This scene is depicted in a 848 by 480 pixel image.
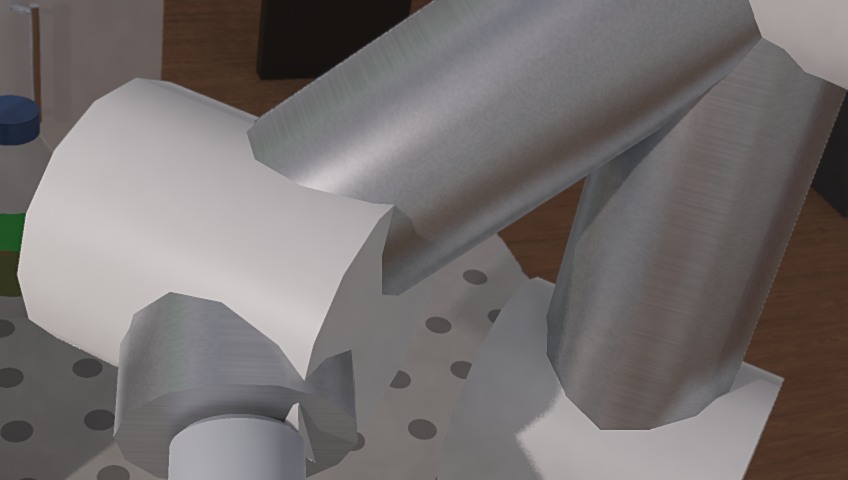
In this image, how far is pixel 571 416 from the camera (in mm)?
509

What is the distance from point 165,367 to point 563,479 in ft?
0.59

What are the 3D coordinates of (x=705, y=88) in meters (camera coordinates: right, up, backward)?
(0.094, 0.051, -0.430)

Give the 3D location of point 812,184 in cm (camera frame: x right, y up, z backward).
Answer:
(79.7, 11.4, -263.7)

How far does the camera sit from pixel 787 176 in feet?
1.48

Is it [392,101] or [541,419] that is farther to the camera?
[541,419]

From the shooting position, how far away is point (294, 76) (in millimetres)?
2685

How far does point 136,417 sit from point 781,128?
0.23 metres

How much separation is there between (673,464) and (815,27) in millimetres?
181

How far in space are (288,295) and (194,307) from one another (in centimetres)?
3.2

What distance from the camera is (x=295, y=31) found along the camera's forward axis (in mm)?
2623

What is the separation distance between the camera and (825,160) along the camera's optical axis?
2.59 meters

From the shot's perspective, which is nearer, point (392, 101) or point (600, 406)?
point (392, 101)

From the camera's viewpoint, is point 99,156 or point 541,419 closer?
point 99,156

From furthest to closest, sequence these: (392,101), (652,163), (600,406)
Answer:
(600,406)
(652,163)
(392,101)

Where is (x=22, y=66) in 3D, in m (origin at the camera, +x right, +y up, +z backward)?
(-0.491, 0.212, -1.573)

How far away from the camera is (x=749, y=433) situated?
1.631 feet

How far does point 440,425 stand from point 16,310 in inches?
9.61

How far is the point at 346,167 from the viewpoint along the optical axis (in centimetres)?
42.3

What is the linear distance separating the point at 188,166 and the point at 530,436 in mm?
178

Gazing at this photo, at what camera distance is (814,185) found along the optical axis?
8.634 ft

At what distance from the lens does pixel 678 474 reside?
495 millimetres

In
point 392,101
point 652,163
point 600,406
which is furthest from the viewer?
point 600,406
